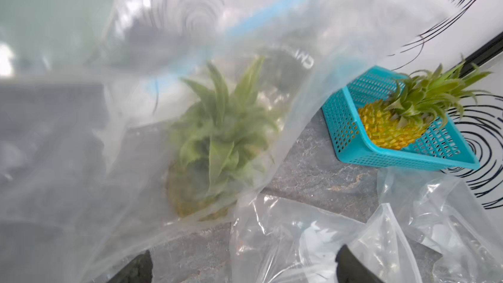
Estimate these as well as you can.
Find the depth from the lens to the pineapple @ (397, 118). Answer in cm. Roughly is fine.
37 centimeters.
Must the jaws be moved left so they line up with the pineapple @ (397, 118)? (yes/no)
No.
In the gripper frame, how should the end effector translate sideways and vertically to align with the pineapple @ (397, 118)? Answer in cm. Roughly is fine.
29 centimeters to the right; 3 centimeters down.
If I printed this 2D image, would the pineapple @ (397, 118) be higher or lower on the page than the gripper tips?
Higher.
